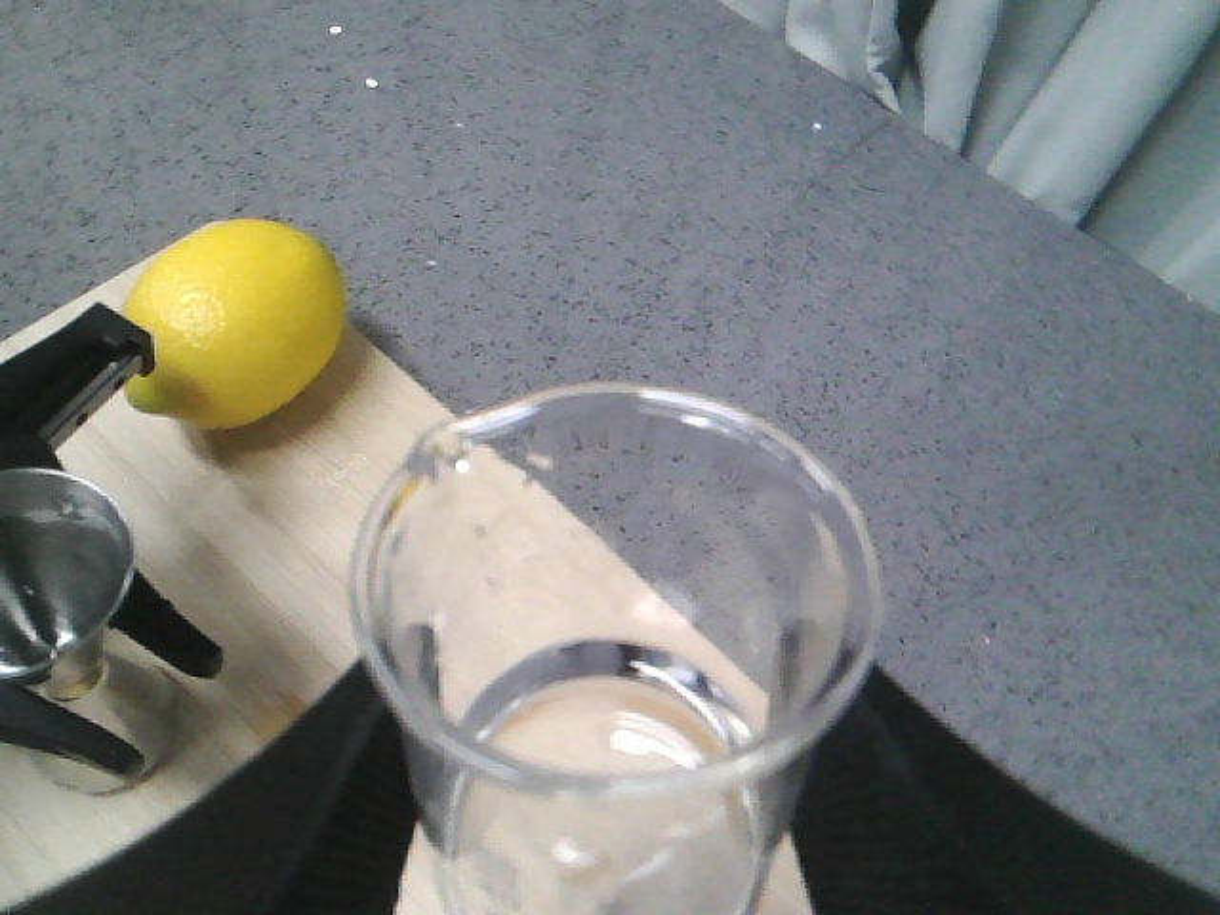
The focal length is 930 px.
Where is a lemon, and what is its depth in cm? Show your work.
Pixel: (239, 304)
Edges: (234, 220), (234, 426)
Size in the image = 426 - 220 = 206 px
Real size: about 7.1 cm
Depth = focal length * real size / size in the image = 930 * 7.1 / 206 = 32.1 cm
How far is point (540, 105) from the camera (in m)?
0.492
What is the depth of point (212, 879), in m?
0.065
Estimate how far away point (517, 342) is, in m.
0.408
